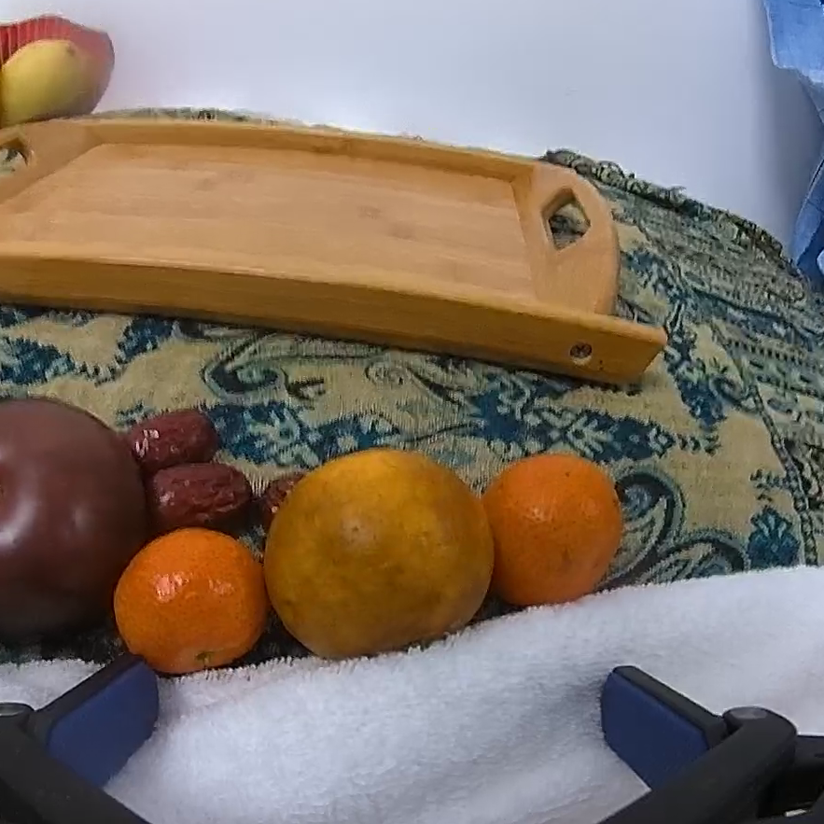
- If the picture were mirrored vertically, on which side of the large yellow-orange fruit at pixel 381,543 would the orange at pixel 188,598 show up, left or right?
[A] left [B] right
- A
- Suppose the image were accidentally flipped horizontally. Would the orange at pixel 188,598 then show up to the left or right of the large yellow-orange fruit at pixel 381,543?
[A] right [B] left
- A
